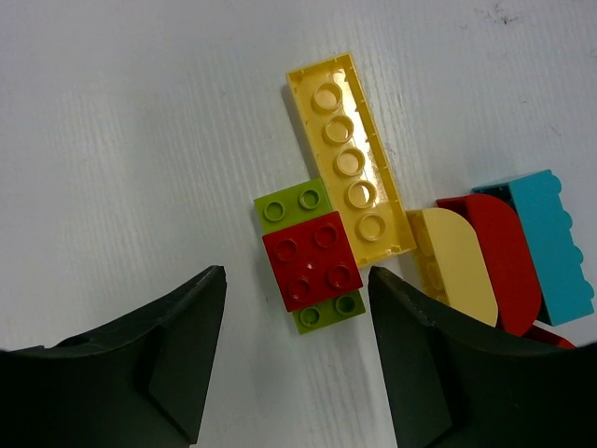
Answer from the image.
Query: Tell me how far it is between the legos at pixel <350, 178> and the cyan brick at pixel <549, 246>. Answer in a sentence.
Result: The 3D distance between the legos at pixel <350, 178> and the cyan brick at pixel <549, 246> comes to 86 millimeters.
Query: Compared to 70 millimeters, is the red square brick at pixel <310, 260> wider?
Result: no
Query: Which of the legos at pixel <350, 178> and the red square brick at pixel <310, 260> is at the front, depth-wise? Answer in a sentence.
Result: The legos at pixel <350, 178> and the red square brick at pixel <310, 260> differ in depth, and the closer of them is the red square brick.
